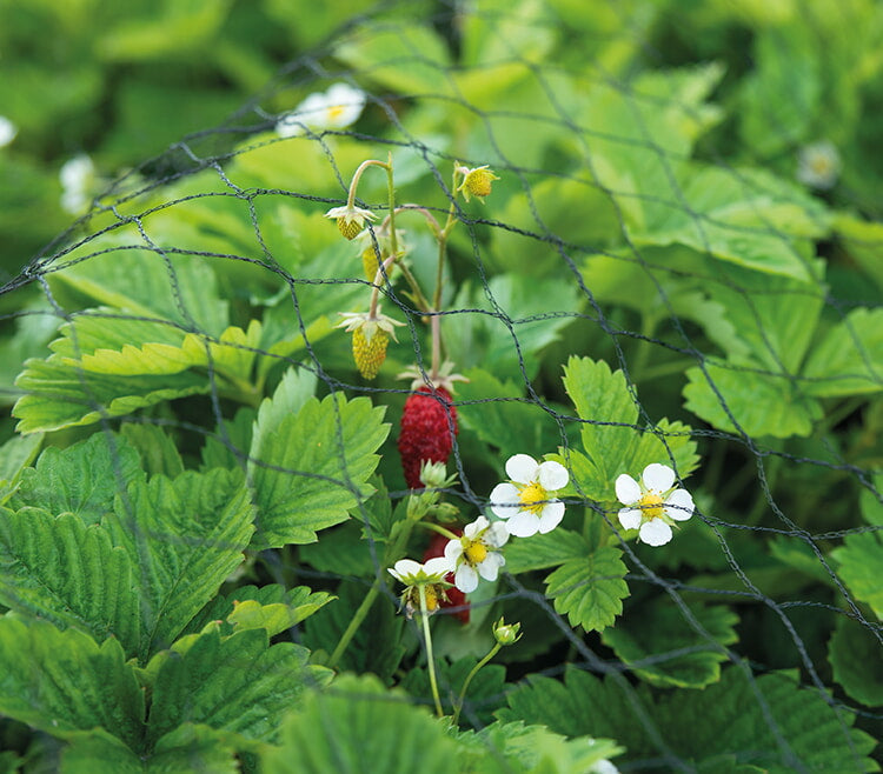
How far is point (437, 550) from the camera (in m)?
0.574
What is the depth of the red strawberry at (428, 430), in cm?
56.8
